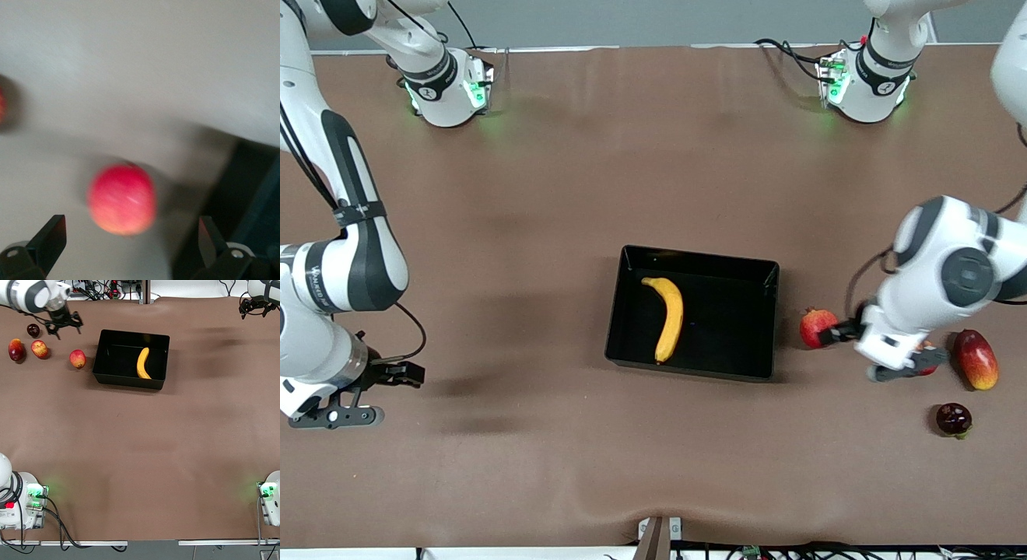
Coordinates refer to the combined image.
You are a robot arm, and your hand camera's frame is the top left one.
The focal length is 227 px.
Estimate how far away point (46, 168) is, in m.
0.291
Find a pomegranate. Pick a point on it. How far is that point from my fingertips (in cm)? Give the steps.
Where the fingertips would meet: pixel (132, 227), depth ≈ 16.4 cm
Pomegranate: pixel (122, 199), depth ≈ 23.1 cm
Forward = object depth − fingertip depth = 23.1 − 16.4 = 6.7 cm
Right of the fingertips ≈ -1.4 cm
Down from the fingertips ≈ -0.4 cm
Total distance = √(forward² + right² + down²) = √(6.7² + (-1.4)² + (-0.4)²) = 6.9 cm
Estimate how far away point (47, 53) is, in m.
0.261
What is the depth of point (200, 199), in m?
0.308
